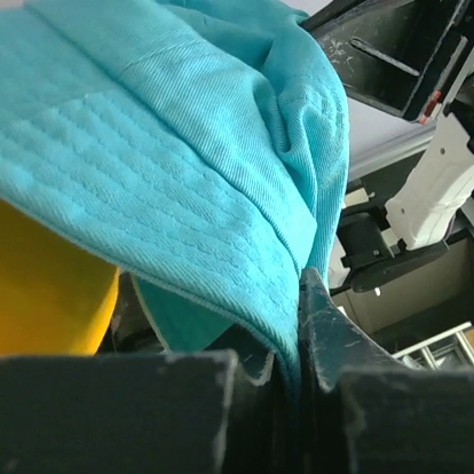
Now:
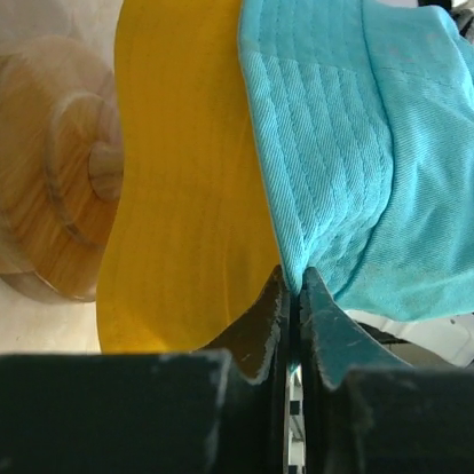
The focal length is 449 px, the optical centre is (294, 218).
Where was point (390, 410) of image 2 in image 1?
on the gripper
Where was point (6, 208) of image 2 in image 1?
out of view
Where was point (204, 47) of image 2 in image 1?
out of view
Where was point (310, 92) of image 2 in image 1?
moved
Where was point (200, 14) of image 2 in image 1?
out of view
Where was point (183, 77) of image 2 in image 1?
out of view
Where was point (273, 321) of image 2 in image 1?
on the gripper
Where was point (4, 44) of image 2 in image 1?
out of view
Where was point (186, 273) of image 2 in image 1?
out of view
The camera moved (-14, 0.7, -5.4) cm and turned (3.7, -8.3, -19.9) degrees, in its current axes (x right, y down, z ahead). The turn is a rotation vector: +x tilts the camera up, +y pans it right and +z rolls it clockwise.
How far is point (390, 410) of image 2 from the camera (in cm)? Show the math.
Same point in image 1: it moves with the camera, so can't triangulate
Depth by eye ≈ 3.1 cm
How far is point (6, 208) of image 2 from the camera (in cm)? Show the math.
Same point in image 1: out of view, so can't triangulate
Depth by eye ≈ 19.5 cm
